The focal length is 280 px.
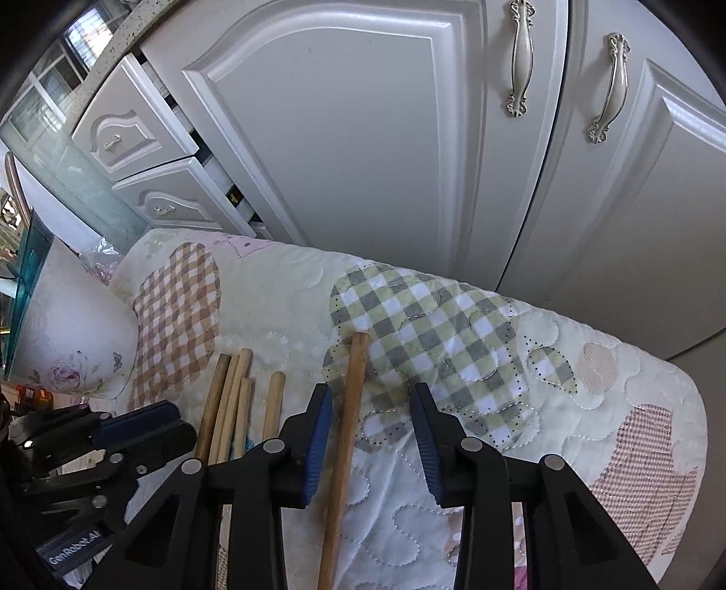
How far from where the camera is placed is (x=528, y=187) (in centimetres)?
22.1

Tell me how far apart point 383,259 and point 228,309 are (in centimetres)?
35.0

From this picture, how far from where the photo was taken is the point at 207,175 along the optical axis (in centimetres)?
34.7

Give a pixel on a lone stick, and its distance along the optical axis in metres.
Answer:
(346,430), 0.120 metres

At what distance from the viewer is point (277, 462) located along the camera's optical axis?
72 millimetres

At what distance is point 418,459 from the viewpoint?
113 millimetres

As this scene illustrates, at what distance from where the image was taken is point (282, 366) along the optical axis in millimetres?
141

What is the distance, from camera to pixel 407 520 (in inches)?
4.05

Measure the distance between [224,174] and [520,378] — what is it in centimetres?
48.6

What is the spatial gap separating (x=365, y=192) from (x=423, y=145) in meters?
0.12

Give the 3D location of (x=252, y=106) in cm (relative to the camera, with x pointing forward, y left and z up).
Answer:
(22.9, 13.1, 24.7)

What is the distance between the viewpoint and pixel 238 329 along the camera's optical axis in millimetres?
155

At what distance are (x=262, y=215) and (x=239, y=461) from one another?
49.1 centimetres

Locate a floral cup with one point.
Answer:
[76,336]

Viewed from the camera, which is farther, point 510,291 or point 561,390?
point 510,291

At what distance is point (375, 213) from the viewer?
0.36 meters

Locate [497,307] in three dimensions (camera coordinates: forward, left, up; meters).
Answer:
(0.128, -0.065, 0.008)

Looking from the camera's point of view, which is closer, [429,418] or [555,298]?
[429,418]

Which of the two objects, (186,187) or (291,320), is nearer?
(291,320)
